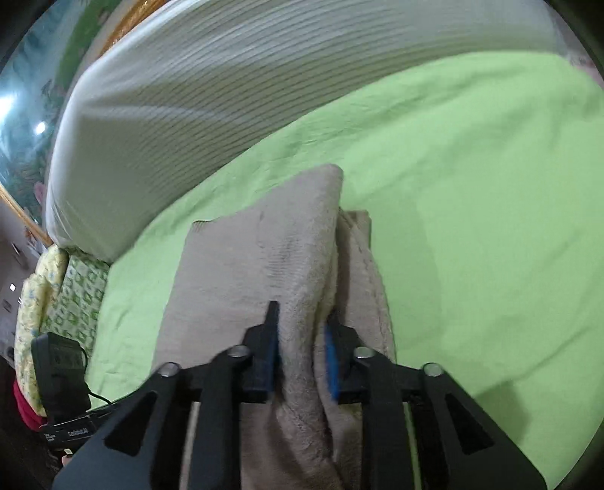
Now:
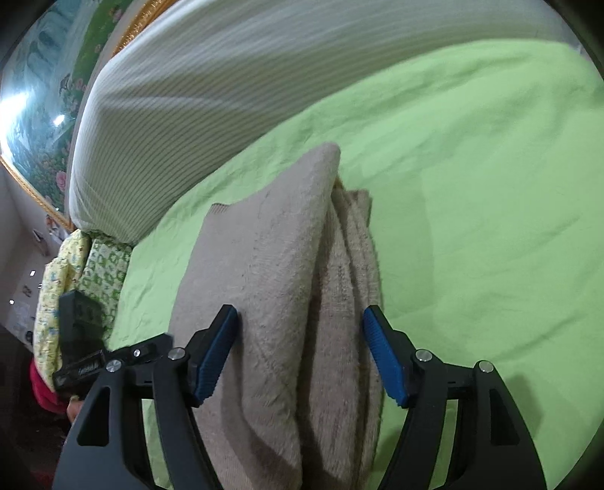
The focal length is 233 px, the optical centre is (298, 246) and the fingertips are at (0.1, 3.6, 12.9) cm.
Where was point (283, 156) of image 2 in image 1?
[269, 172]
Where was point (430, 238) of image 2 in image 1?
[436, 262]
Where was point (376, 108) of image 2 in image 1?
[368, 122]
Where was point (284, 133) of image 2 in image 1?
[269, 148]
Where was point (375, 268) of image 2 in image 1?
[382, 294]
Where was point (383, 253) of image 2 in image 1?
[388, 278]
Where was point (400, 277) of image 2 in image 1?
[406, 306]
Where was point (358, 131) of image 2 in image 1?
[350, 146]
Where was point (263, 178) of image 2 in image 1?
[248, 195]
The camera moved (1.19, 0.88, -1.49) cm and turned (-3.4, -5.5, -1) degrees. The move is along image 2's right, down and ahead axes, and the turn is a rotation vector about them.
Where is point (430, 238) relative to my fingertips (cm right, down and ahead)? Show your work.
Same point in image 1: (436, 262)
Lens distortion: too large to triangulate
Depth by eye: about 13.3 cm
Right of the camera: about 8.6 cm
Down from the camera: about -0.5 cm
Offset = (right, down, depth) - fingertips = (8.6, -0.5, 13.3) - (0.1, 3.6, 12.9) = (8.5, -4.1, 0.4) cm
Would the fingertips close on that exact spot? no
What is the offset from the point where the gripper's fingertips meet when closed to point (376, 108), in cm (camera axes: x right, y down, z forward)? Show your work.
Same point in image 1: (368, 122)
Lens distortion: too large to triangulate
Depth by eye: about 22.1 cm
Right of the camera: about 8.9 cm
Down from the camera: about -15.8 cm
Offset = (right, down, depth) - fingertips = (8.9, -15.8, 22.1) - (0.1, 3.6, 12.9) = (8.8, -19.4, 9.2) cm
Would the fingertips close on that exact spot? no
